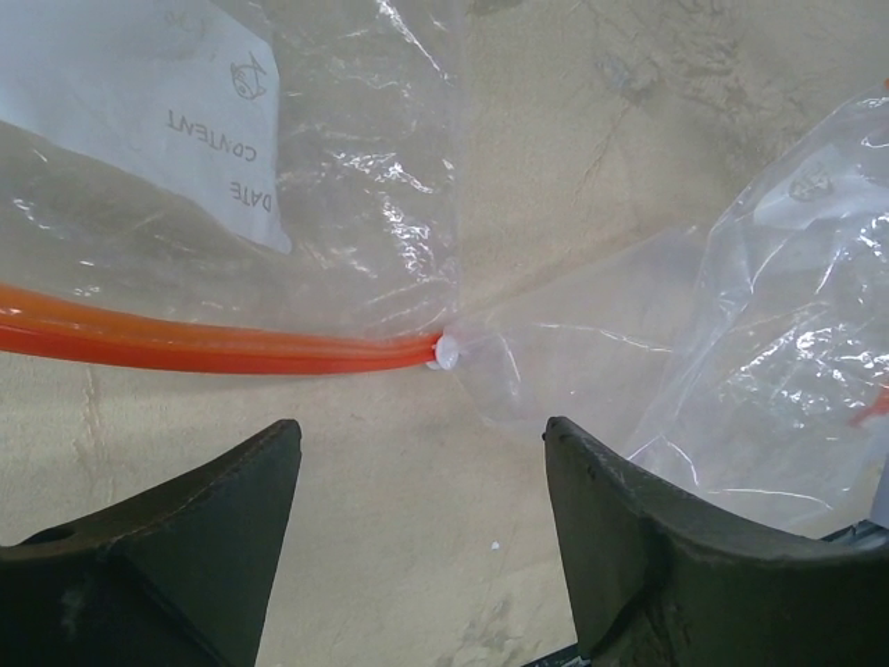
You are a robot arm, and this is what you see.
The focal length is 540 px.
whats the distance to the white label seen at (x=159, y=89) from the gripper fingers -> The gap is 5.6 in.
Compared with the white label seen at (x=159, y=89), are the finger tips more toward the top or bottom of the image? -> The finger tips are closer to the bottom edge than the white label seen at (x=159, y=89).
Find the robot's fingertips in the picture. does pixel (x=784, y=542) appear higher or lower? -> Pixel (x=784, y=542) is lower in the picture.
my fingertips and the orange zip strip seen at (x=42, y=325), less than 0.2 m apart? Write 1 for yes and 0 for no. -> 1
